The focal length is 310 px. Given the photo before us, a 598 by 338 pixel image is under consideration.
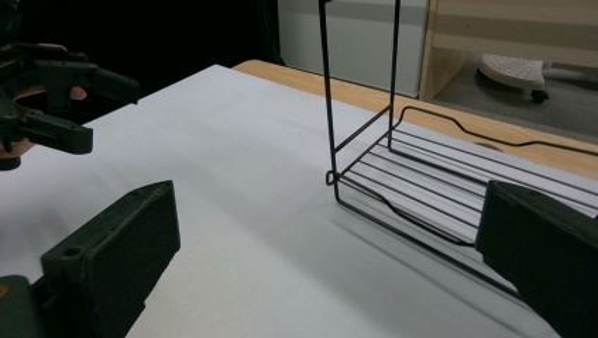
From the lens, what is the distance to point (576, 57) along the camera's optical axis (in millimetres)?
1060

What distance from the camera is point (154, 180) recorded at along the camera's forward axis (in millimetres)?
389

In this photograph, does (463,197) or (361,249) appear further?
(463,197)

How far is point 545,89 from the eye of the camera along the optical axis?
1.548m

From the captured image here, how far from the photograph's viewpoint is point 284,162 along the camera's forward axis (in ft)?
1.260

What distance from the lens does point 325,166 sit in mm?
368

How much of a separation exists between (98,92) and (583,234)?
363 mm

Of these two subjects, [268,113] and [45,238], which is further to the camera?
[268,113]

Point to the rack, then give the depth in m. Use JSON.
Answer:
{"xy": [423, 183], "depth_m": 0.326}

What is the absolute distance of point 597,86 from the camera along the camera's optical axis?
59.02 inches

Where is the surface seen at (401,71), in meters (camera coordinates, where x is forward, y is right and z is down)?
(1.491, 0.501, -0.477)

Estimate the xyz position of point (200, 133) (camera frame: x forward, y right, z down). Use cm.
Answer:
(46.6, -14.8, -5.4)

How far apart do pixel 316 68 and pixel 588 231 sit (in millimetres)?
1868

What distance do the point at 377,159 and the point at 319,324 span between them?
20.3 centimetres

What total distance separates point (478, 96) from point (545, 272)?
1.791 meters

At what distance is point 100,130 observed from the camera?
1.691 ft

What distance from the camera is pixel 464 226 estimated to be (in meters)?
0.279
